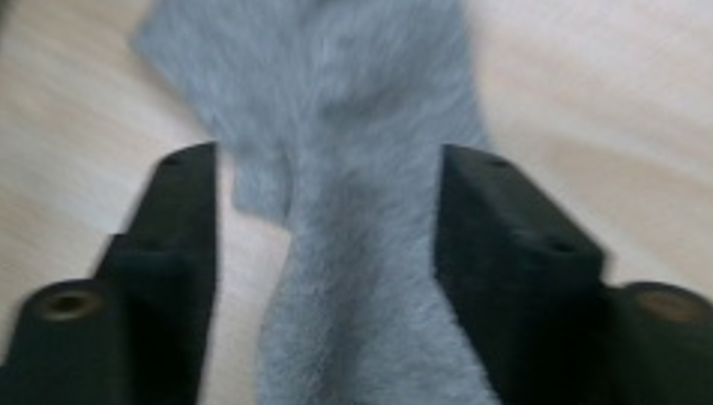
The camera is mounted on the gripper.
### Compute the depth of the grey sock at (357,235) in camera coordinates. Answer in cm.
15.7 cm

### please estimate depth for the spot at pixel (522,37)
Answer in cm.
15.3 cm

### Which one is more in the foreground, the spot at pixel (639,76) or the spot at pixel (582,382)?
The spot at pixel (582,382)

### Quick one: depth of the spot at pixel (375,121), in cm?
15.1 cm

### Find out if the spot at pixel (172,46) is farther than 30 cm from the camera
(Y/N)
N

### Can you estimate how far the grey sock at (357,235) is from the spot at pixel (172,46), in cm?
6.2 cm

